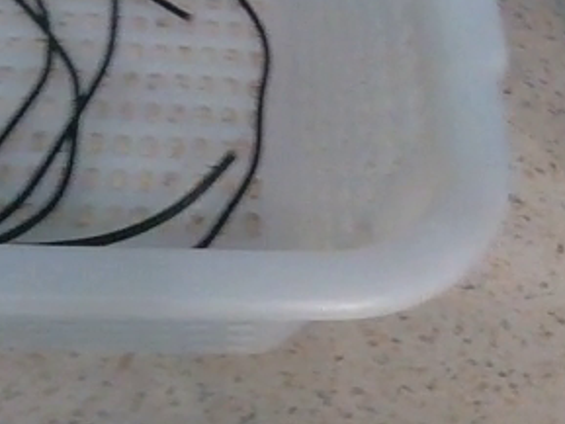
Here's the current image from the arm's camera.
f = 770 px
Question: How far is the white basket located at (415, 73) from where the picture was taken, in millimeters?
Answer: Close to 187 millimeters.

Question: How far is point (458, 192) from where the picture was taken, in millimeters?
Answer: Close to 149 millimeters.

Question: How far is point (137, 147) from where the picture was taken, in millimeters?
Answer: Close to 277 millimeters.

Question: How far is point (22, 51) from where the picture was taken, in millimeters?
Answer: Close to 300 millimeters.

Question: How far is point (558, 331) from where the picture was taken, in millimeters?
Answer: Close to 252 millimeters.

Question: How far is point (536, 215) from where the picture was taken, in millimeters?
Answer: Close to 279 millimeters.

